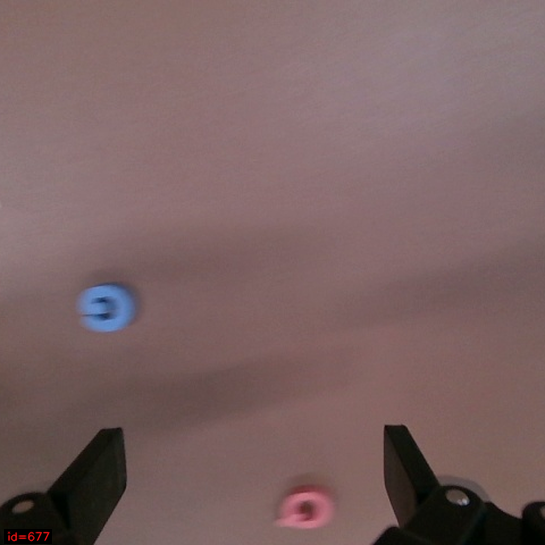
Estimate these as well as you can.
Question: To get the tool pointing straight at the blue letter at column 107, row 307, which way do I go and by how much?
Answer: Go 0.101m left and 0.025m up.

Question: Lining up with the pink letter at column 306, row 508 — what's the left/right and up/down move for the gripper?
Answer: Translate 0.029m right and 0.130m down.

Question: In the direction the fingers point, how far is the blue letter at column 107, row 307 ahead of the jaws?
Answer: That'd be 0.122m.

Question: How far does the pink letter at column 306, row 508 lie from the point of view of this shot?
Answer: 0.322m, roughly.

